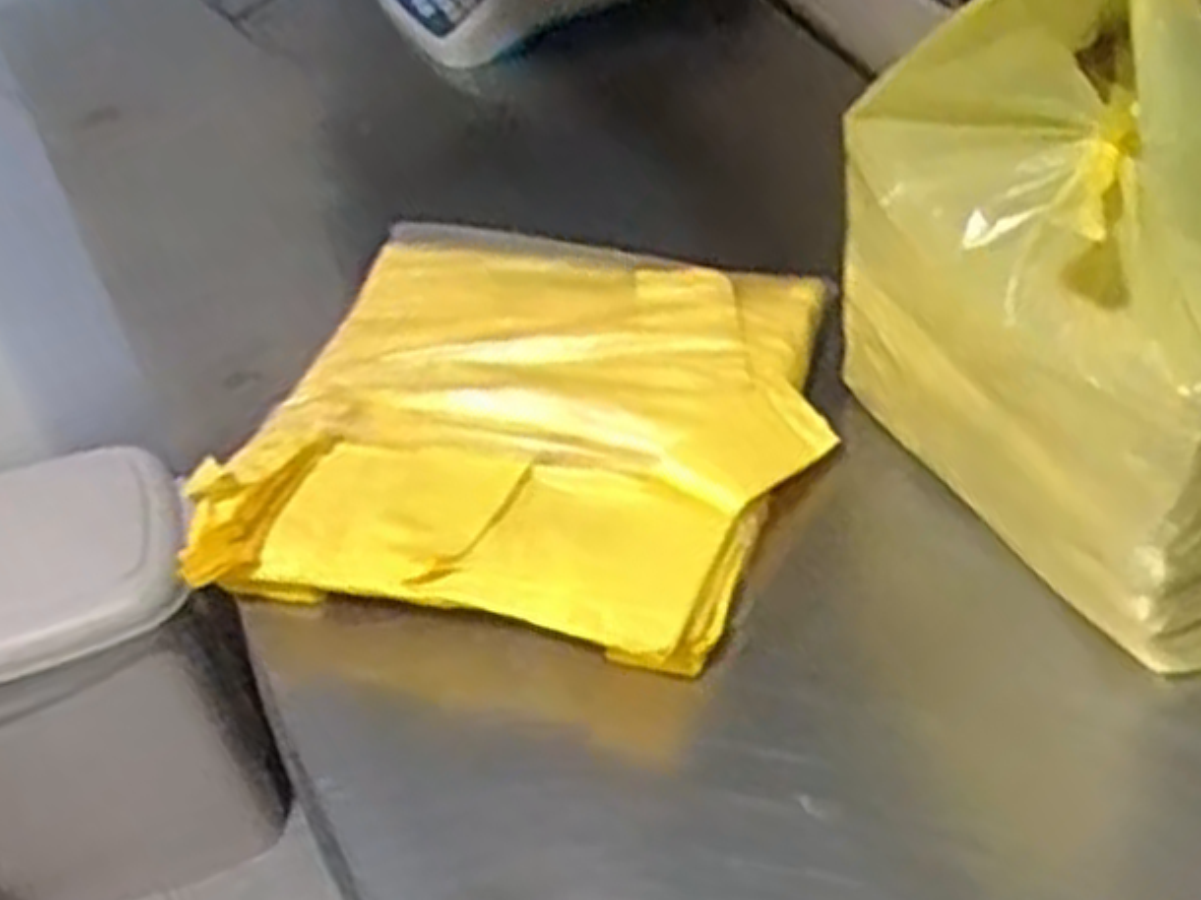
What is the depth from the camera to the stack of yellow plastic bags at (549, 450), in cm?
74.3
